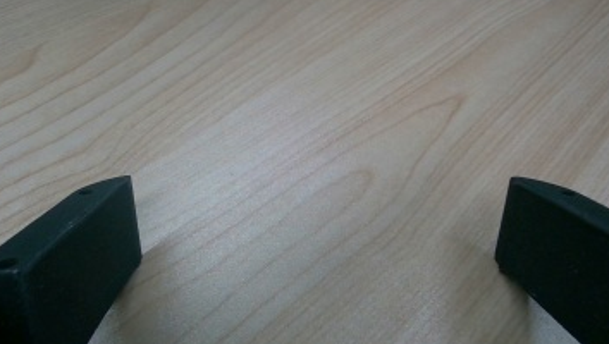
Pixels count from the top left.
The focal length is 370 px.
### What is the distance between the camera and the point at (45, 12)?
153 mm.

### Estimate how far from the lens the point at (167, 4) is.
160 mm.

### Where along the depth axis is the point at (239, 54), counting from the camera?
142 mm.

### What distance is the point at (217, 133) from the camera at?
118 mm.

